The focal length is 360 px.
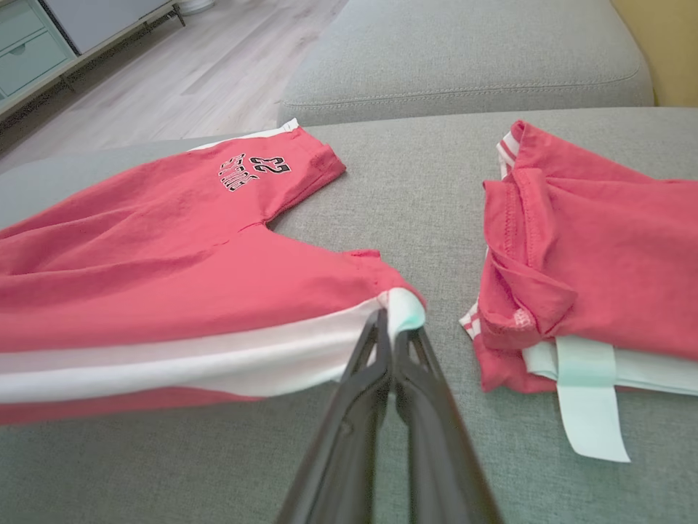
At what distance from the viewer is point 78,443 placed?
8.41 inches

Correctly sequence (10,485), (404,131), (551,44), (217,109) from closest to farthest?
(10,485) → (404,131) → (551,44) → (217,109)

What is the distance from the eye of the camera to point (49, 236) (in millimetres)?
291

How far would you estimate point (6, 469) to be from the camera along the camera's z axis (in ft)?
0.714

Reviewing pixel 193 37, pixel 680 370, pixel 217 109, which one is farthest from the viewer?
pixel 193 37

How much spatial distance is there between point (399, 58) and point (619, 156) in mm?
372

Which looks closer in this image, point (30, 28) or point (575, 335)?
point (575, 335)

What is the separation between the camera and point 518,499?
139 millimetres

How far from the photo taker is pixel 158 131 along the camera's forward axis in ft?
4.987

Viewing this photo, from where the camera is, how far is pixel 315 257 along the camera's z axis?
0.202m

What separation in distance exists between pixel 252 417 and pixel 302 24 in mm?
2365

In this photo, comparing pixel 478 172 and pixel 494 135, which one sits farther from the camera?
pixel 494 135

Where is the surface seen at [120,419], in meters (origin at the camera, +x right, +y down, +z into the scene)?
(-0.133, 0.092, 0.214)

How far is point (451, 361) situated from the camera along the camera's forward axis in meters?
0.183

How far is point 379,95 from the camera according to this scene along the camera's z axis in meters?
0.524

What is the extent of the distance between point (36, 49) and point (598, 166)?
8.300 ft

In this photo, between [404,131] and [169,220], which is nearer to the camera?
[169,220]

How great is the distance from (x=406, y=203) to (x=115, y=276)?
0.202m

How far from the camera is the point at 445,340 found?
0.628ft

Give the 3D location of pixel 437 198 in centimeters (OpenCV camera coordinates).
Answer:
(6.7, -4.8, 26.9)

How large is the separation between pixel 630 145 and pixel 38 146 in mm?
2232

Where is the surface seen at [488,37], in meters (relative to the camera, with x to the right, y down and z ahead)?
(0.200, -0.321, 0.513)

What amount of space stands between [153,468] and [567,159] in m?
0.302
